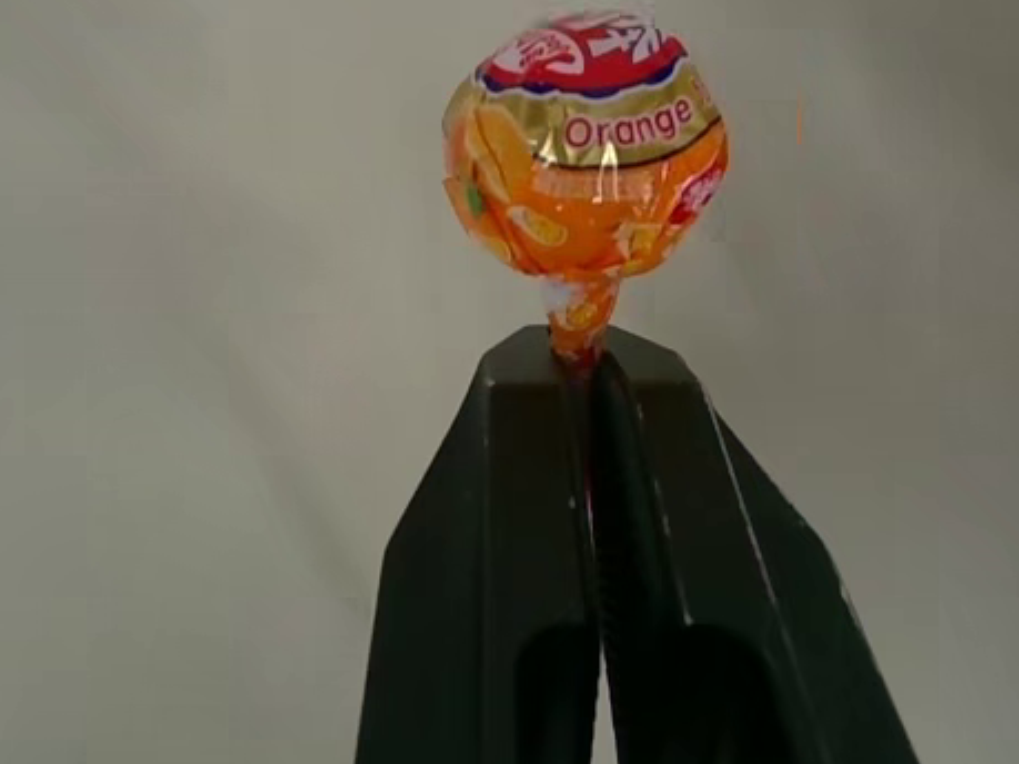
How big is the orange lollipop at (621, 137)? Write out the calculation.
Actual size ~ 2.7 cm
Edges: (484, 244), (700, 77)
Apparent size = sqrt((700 - 484)**2 + (244 - 77)**2) = 273 px
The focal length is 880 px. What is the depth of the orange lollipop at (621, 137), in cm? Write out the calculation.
Distance = focal length * actual size / apparent size = 880 * 2.7 / 273 = 8.7 cm
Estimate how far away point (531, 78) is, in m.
0.083
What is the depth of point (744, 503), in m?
0.069
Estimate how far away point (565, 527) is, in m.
0.065
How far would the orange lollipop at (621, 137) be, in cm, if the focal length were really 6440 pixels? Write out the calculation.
Distance = focal length * actual size / apparent size = 6440 * 2.7 / 273 = 63.7 cm
